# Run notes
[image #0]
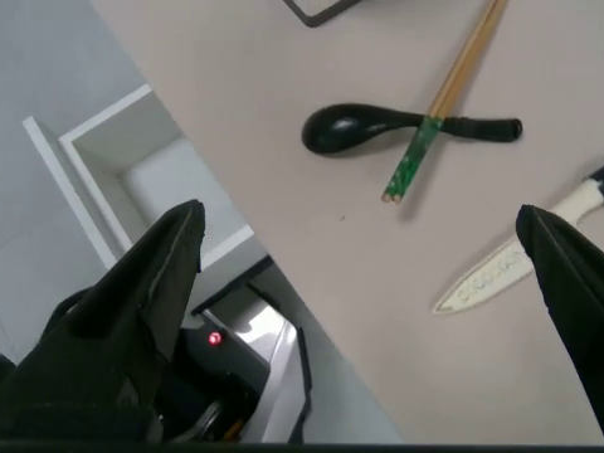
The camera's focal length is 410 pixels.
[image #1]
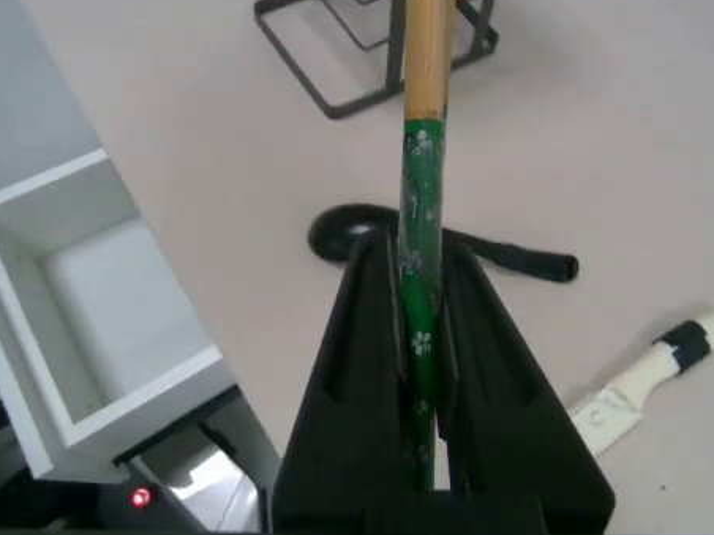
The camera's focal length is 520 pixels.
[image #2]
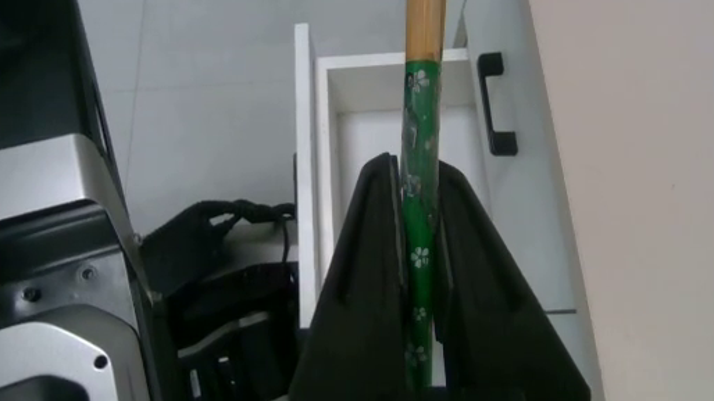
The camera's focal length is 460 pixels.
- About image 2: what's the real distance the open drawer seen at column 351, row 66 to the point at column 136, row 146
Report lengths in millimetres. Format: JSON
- {"value_mm": 890}
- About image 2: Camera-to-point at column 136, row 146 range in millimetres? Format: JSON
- {"value_mm": 1259}
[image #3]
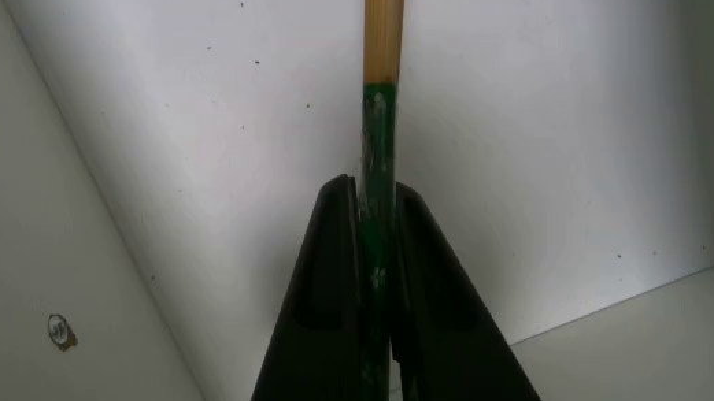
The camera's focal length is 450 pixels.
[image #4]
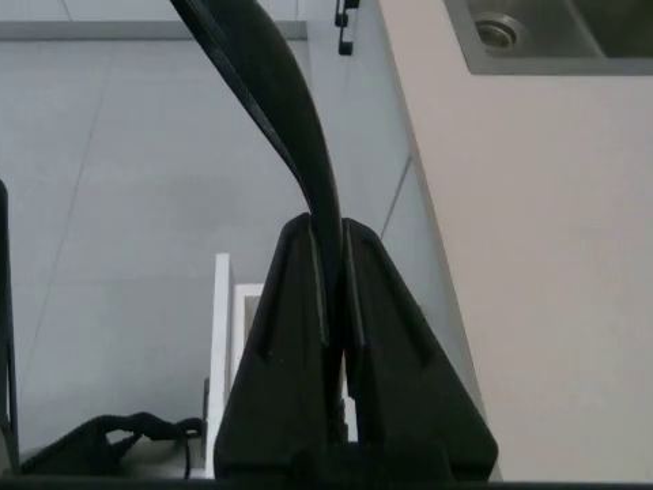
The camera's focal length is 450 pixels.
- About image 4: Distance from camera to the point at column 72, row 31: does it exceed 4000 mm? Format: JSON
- {"value": false}
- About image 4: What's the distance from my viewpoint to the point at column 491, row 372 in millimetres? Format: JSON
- {"value_mm": 296}
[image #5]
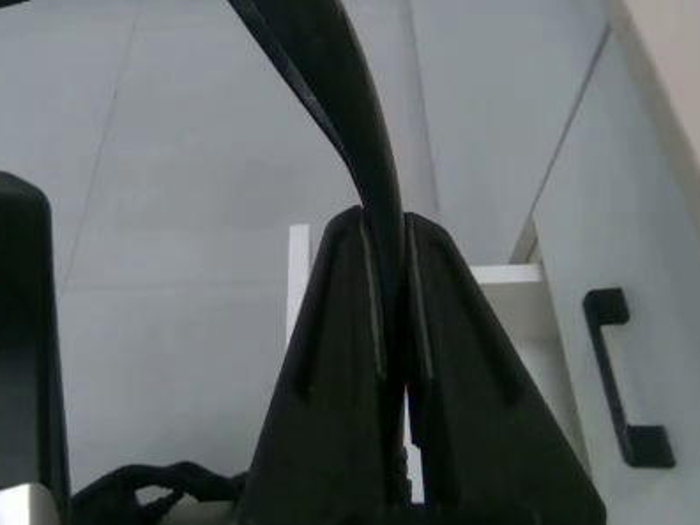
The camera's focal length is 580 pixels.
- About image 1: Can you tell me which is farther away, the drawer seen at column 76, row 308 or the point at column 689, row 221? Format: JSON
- {"value": "drawer seen at column 76, row 308"}
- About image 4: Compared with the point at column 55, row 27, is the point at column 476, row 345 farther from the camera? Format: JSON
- {"value": false}
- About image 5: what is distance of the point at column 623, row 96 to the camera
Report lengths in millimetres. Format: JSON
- {"value_mm": 306}
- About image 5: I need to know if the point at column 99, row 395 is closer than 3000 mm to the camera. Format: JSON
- {"value": true}
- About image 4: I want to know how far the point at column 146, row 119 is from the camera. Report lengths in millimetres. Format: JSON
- {"value_mm": 1526}
